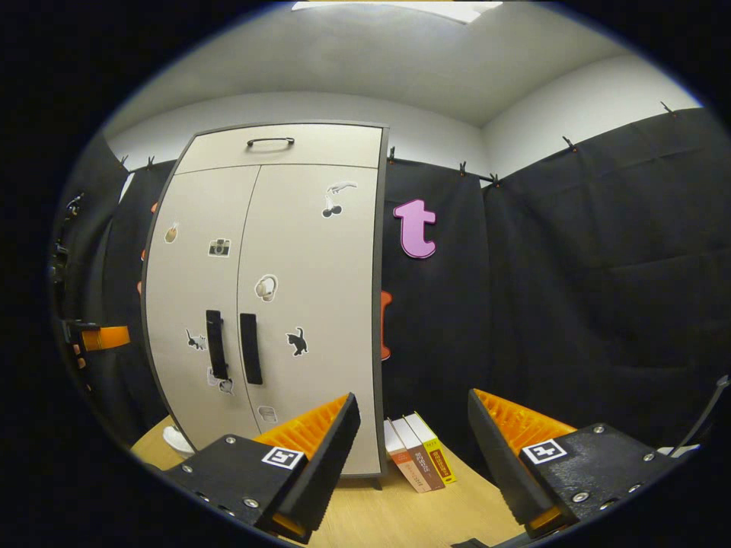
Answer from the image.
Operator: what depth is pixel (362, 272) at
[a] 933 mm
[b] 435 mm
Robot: [b] 435 mm
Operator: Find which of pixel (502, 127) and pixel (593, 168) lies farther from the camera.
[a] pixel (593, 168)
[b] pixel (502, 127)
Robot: [b] pixel (502, 127)
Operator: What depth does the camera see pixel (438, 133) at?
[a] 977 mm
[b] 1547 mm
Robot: [b] 1547 mm
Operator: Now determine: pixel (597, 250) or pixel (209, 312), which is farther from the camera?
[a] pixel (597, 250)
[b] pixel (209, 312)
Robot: [a] pixel (597, 250)
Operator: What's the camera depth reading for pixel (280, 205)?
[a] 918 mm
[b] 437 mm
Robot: [b] 437 mm
